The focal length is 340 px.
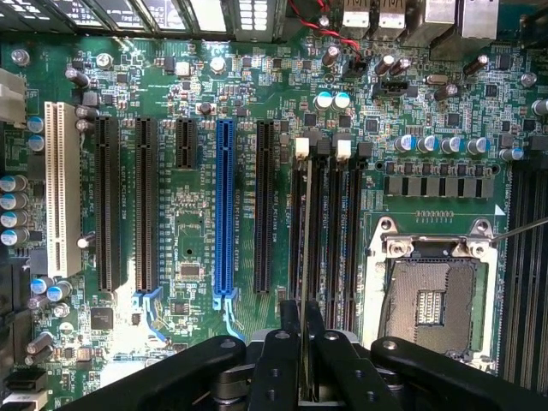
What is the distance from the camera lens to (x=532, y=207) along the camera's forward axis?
187mm

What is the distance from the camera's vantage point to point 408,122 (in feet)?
0.601

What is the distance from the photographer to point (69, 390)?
0.604ft

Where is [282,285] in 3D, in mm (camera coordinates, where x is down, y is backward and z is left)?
(42, -186, -5)

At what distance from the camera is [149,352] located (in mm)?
185

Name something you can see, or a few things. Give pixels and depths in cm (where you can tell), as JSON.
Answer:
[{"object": "CPU socket", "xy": [433, 300], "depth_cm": 18.9}, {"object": "ram", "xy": [304, 282]}]

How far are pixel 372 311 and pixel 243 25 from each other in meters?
0.162

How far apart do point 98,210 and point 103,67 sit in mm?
74

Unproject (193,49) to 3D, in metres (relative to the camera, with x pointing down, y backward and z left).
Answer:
(-0.084, -0.175, 0.042)

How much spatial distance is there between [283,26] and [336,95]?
0.044 meters

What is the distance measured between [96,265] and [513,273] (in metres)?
0.227

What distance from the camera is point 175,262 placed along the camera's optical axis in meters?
0.183

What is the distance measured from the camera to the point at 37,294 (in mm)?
176

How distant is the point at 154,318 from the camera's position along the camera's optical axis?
184 millimetres

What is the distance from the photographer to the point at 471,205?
0.187 meters
